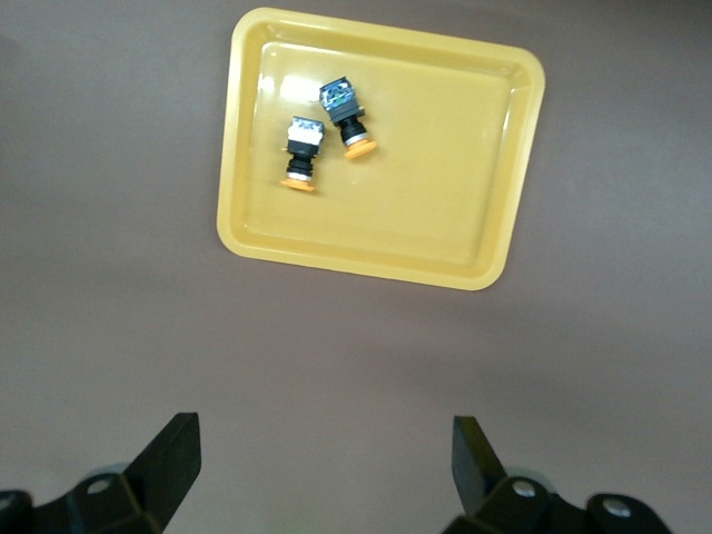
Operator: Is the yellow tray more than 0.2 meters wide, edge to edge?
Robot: yep
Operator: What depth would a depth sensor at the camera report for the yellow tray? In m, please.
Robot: 0.508
